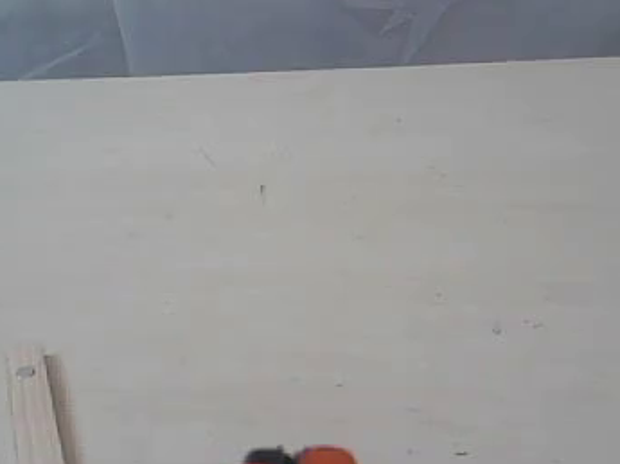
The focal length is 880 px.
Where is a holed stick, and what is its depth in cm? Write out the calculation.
Location: (38, 443)
Endpoints: (14, 447), (60, 439)
Size in pixels = sqrt((60 - 14)^2 + (447 - 439)^2) = 47 px
Actual size ≈ 2.0 cm
Distance from the camera = focal length * actual size / size in pixels = 880 * 2.0 / 47 = 37.4 cm
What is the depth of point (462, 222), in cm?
49.7
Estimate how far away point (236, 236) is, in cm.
50.3
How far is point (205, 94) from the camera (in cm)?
67.2
